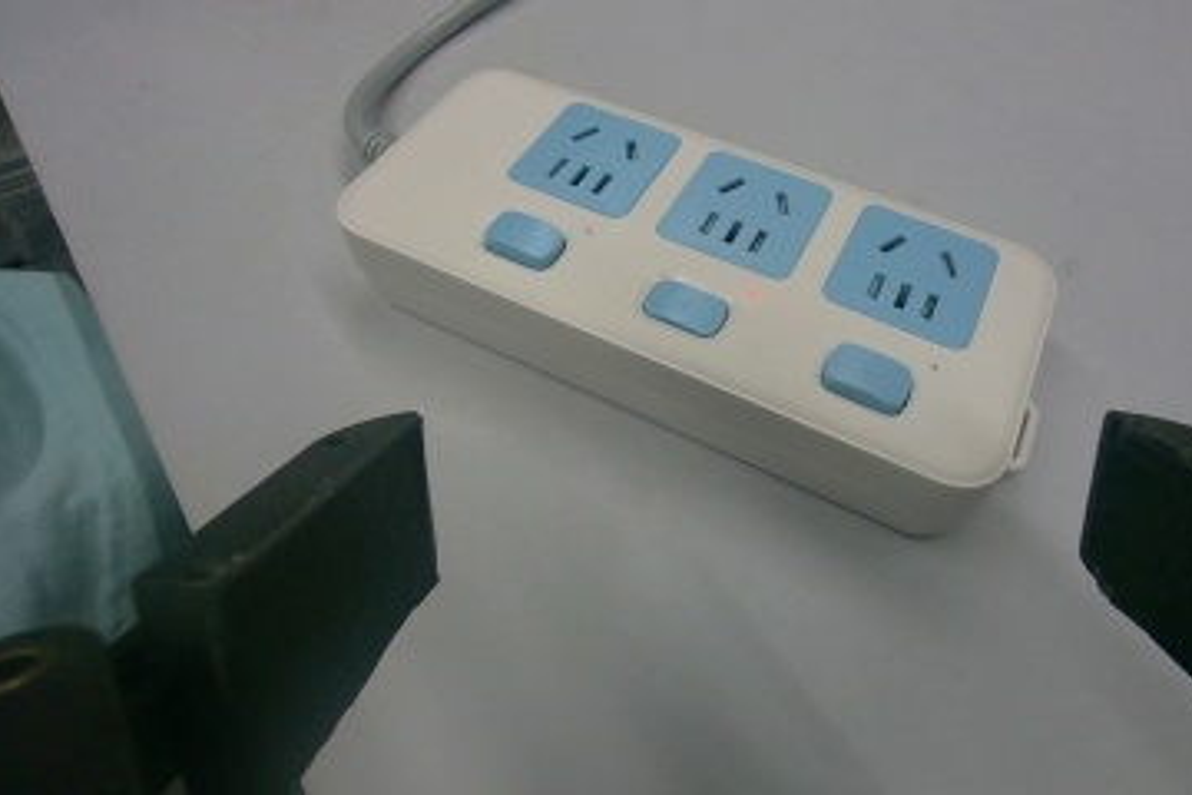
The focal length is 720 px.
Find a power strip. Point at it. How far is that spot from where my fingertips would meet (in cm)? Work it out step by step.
Where the fingertips would meet: at (751, 438), depth ≈ 11.2 cm
Power strip: at (706, 283), depth ≈ 16.2 cm
Forward = object depth - fingertip depth = 16.2 - 11.2 = 5.0 cm
Right of the fingertips ≈ -0.6 cm
Down from the fingertips ≈ -3.2 cm
Distance = √(forward² + right² + down²) = √(5.0² + (-0.6)² + (-3.2)²) = 6.0 cm
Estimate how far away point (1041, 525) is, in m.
0.165
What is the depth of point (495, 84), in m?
0.198
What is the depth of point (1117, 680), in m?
0.147
